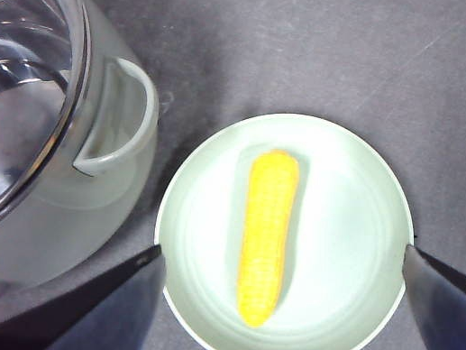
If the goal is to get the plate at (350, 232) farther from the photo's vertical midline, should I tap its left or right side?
left
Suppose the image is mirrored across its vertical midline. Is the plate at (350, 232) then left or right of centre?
left
